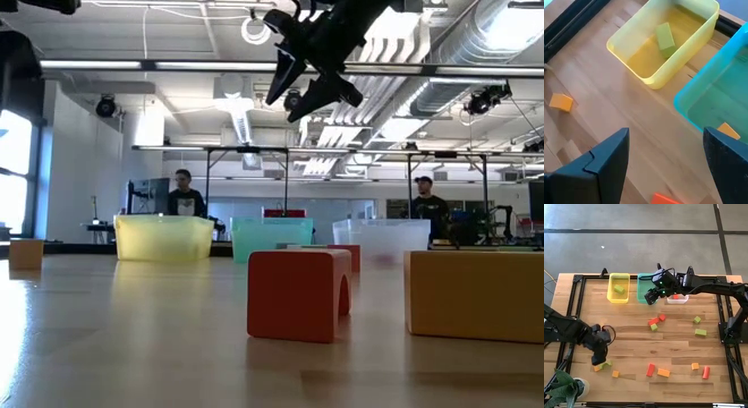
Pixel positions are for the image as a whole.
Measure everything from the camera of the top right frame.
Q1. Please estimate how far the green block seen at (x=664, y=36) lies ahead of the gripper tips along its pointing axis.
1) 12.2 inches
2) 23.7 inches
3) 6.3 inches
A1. 1)

